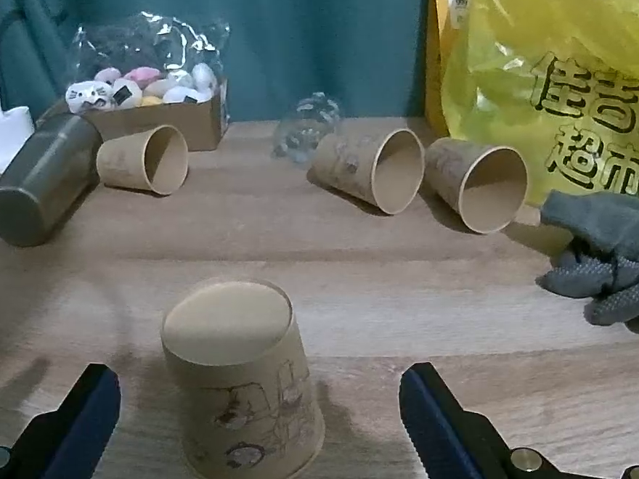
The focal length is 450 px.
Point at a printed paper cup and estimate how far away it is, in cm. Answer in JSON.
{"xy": [243, 393], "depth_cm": 15.4}
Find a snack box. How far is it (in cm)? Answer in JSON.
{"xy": [149, 99], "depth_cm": 53.4}
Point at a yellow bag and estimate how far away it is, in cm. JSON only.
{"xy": [593, 92], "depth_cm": 30.3}
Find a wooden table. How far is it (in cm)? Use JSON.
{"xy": [411, 281], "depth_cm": 29.7}
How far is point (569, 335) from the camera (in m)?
0.228
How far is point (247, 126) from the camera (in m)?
0.611
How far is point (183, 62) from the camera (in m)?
0.548
